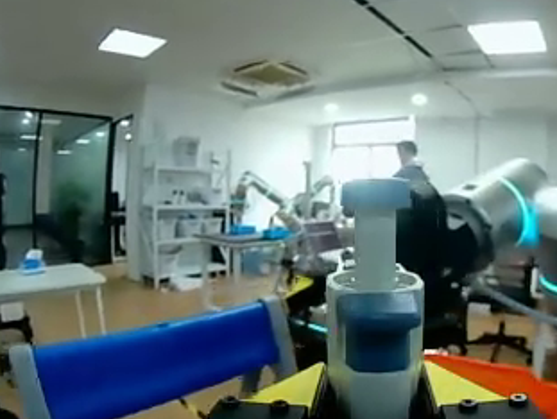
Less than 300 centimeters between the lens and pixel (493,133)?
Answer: no
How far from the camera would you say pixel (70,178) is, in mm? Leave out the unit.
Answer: 5199
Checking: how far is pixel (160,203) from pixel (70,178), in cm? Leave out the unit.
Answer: 185.7
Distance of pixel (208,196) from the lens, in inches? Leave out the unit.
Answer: 203.6
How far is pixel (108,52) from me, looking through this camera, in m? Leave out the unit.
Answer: 3.608
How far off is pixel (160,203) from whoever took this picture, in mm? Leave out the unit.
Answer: 4644
